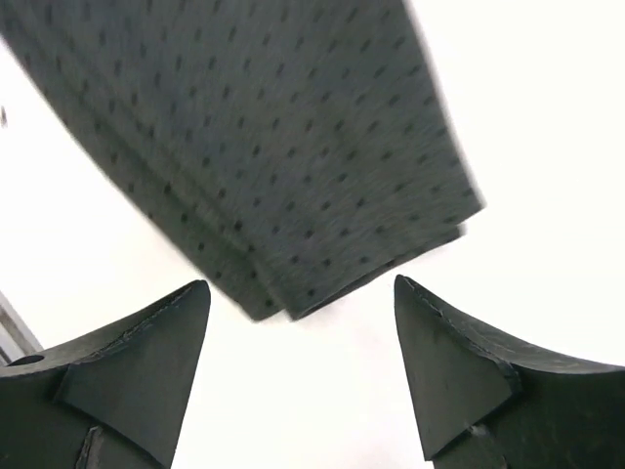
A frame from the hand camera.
[request] Of the two, the surface at (189, 440) and the surface at (506, 372), which one is farther back?
[reply] surface at (189, 440)
[request] In this image, is the surface at (24, 293) over 0.2 metres away from the camera? (yes/no)
[reply] Yes
[request] how far away is the surface at (215, 320) from the camera in this shot
Report lengths in metres. Just the number.
[reply] 0.283
[request] In this picture, how far from the camera is the surface at (403, 123) in metres? Just the number.
[reply] 0.273
[request] What's the spatial distance between the surface at (506, 372) and the surface at (189, 440) in metres? Just the number.
[reply] 0.292
[request] What distance separates the surface at (587, 45) from the camera in metres? Just the number.
[reply] 0.296
